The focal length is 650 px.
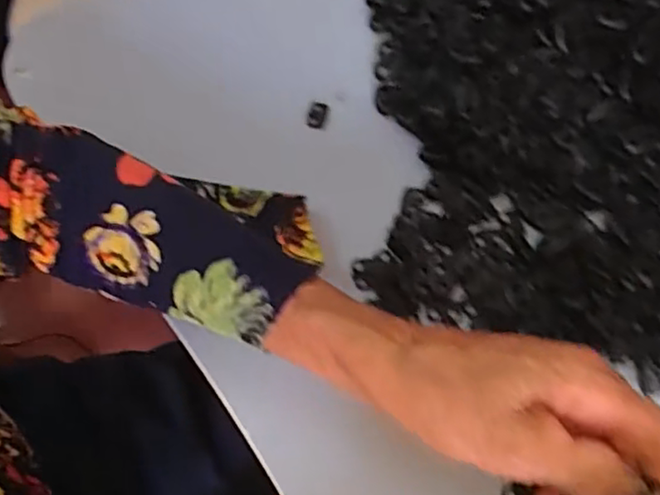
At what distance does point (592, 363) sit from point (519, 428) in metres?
0.040

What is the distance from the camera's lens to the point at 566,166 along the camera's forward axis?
0.371m

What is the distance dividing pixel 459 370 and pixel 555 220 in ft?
0.486

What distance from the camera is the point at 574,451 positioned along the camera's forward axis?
0.240m

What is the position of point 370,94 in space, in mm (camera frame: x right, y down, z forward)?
(26, -96, 417)

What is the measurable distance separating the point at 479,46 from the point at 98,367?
1.158 ft

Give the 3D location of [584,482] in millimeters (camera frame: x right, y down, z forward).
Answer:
(94, 87, 239)

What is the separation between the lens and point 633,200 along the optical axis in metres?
0.372

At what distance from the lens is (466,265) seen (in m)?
0.352

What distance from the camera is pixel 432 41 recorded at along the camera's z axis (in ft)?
1.335

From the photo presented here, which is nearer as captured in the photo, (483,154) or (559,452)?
(559,452)

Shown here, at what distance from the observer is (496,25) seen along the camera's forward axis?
0.386 meters

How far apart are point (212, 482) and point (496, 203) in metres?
0.281

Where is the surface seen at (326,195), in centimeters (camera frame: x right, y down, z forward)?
(-0.2, -3.4, 43.5)

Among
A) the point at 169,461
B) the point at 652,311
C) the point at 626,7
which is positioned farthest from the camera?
the point at 169,461

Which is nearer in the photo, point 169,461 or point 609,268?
point 609,268

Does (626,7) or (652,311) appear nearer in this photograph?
(652,311)

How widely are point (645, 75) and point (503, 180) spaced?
9.5 centimetres

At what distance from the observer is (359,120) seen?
41.0 centimetres

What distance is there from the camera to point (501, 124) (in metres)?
0.374

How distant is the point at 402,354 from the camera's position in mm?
262

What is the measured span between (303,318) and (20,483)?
0.225m

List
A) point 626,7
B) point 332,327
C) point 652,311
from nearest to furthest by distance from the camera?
point 332,327, point 652,311, point 626,7
